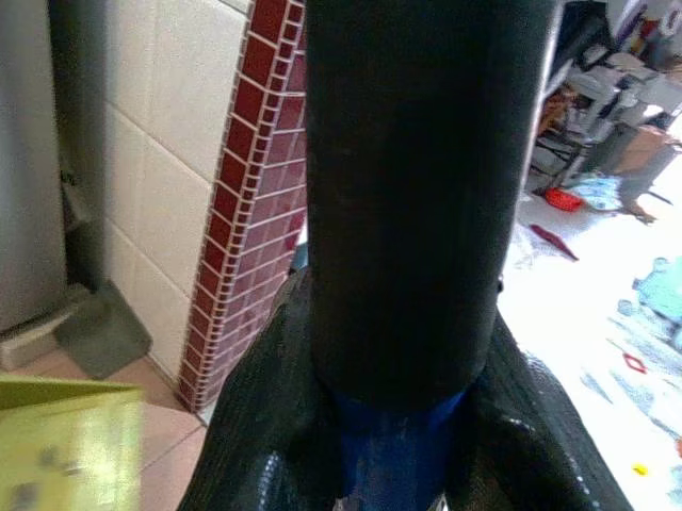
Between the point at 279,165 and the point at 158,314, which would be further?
the point at 158,314

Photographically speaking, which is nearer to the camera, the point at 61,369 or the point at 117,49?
the point at 117,49

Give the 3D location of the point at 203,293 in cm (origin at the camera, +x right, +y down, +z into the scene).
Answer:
(-23.4, 7.2, 72.9)

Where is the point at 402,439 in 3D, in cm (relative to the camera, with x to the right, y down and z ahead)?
(0.9, 2.7, 6.1)

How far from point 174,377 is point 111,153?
1.530ft

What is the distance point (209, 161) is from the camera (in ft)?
2.053

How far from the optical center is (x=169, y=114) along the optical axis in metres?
0.654

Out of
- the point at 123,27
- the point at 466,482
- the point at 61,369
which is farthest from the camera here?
the point at 61,369

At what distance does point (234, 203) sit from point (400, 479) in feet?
1.881

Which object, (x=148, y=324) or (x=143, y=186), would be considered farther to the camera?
(x=148, y=324)

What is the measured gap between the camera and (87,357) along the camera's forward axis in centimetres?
89.0

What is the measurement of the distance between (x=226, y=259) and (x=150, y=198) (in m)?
0.219

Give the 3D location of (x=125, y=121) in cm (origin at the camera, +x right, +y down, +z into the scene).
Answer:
(-37.2, -22.2, 73.8)

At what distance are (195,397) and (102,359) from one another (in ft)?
0.726

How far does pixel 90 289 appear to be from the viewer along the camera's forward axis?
94.3cm

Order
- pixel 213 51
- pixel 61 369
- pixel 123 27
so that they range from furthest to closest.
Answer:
pixel 61 369 → pixel 123 27 → pixel 213 51

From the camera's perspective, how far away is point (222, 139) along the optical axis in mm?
591

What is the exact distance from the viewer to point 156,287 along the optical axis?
846mm

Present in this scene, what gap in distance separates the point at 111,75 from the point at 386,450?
827mm

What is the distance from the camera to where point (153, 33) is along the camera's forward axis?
24.40 inches

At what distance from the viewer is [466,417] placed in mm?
61

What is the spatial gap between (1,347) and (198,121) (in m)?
0.607

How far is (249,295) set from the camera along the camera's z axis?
0.750 m
